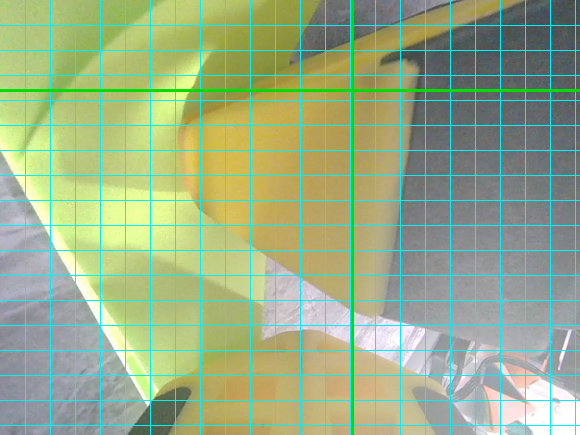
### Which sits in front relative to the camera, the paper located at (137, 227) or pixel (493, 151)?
pixel (493, 151)

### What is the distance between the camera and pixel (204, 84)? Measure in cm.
6.6

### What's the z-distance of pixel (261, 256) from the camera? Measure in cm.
8.3

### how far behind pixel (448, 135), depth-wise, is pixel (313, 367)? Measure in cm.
3.0

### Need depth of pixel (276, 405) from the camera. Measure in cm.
5.8

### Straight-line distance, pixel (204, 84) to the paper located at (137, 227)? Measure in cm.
2.9

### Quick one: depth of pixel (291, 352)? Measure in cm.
7.7

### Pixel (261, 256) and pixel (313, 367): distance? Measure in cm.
2.7

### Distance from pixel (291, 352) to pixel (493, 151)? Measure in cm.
5.7

